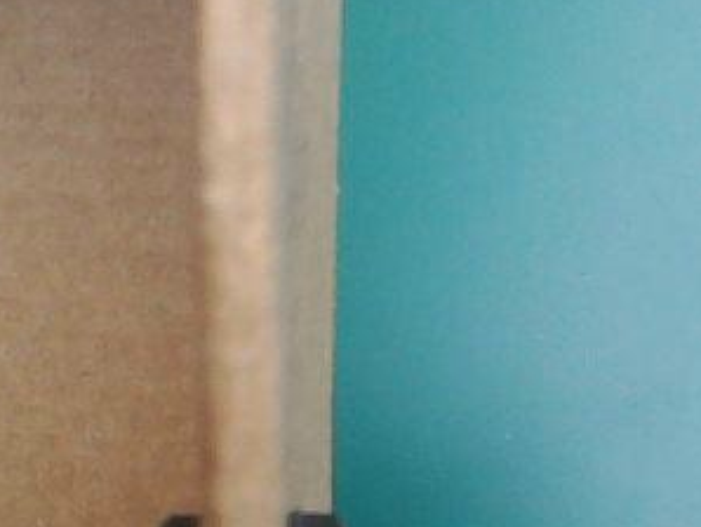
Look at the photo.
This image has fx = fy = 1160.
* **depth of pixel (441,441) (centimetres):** 38.0
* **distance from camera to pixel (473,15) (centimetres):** 42.8
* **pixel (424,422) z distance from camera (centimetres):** 38.3
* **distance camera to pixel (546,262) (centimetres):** 39.3
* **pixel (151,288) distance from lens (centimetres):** 16.8
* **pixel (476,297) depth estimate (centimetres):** 39.4
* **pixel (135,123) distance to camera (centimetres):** 16.5
